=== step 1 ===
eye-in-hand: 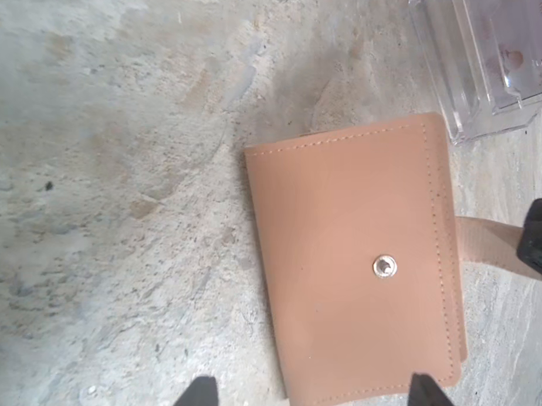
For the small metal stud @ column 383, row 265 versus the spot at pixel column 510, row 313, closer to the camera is the small metal stud @ column 383, row 265.
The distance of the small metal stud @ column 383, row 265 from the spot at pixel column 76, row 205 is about 109 mm.
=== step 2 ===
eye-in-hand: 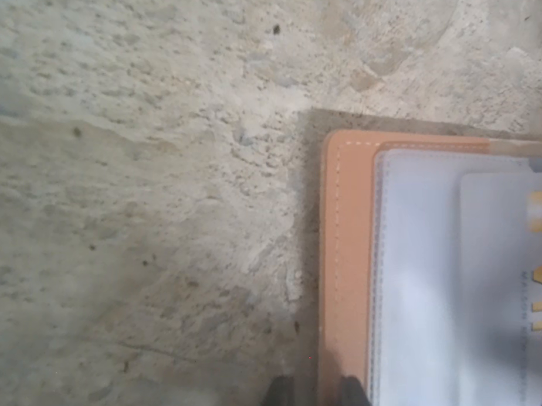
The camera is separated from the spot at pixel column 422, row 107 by 108 mm.
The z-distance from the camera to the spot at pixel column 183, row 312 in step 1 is 144 mm.
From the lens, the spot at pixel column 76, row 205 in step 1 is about 121 mm away.
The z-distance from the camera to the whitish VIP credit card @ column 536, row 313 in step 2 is 112 mm.
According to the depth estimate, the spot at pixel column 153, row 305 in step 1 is 137 mm from the camera.
